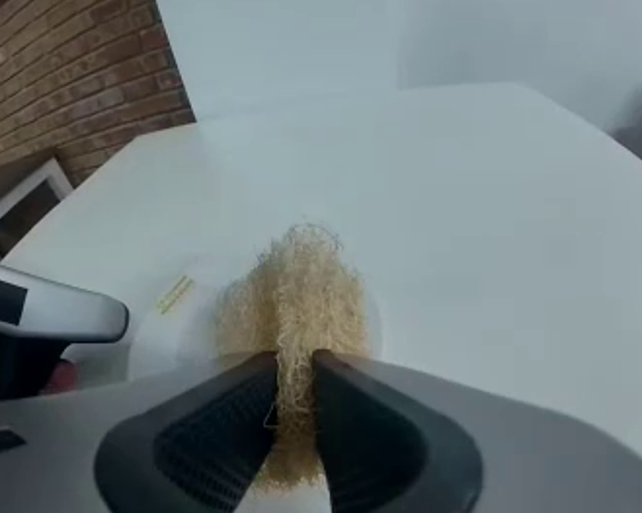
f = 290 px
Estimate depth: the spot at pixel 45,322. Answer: 10.9 cm
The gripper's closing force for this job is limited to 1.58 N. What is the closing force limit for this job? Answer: 1.58 N
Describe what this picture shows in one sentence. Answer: A gripper with dark fingers holds a tan, fibrous bundle over a white surface, with a brick wall in the background.
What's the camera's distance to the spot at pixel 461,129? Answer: 32.4 cm
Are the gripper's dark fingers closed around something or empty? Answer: They are closed around a bundle of tan, stringy fibre.
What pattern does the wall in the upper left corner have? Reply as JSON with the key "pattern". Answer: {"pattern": "brick"}
